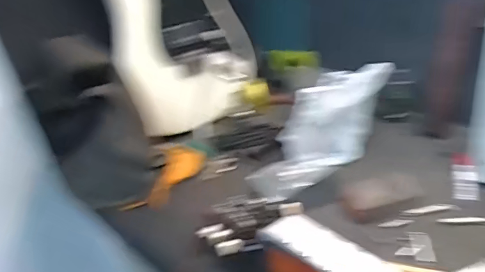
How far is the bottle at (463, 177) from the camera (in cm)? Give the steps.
Edge pixels: (462, 153), (466, 201)
Real span ≈ 7.5 cm
Span in the image = √((466 − 462)² + (201 − 153)²) = 48 px
Focal length ≈ 430 px
Depth = focal length × real span ÷ span in the image = 430 × 7.5 ÷ 48 = 67.2 cm
